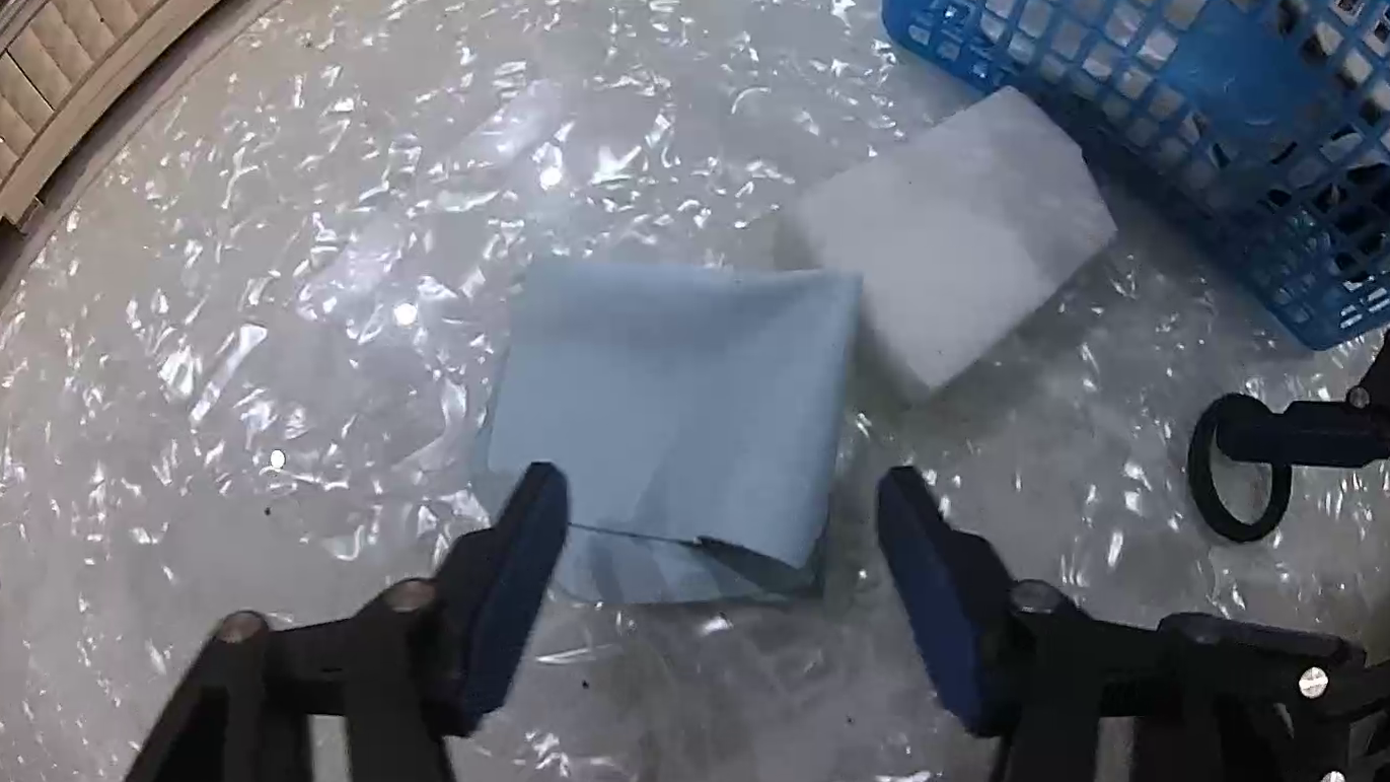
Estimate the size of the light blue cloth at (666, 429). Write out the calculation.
Actual span ≈ 7.6 cm
Edges: (659, 600), (674, 266)
Apparent span = √((674 − 659)² + (600 − 266)²) = 334 px
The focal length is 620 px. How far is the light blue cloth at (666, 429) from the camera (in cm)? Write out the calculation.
Distance = focal length × actual span / apparent span = 620 × 7.6 / 334 = 14.1 cm
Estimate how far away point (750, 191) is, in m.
0.17
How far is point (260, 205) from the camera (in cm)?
17.0
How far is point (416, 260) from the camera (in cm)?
16.0
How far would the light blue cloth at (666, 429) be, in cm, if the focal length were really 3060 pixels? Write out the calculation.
Distance = focal length × actual span / apparent span = 3060 × 7.6 / 334 = 69.6 cm
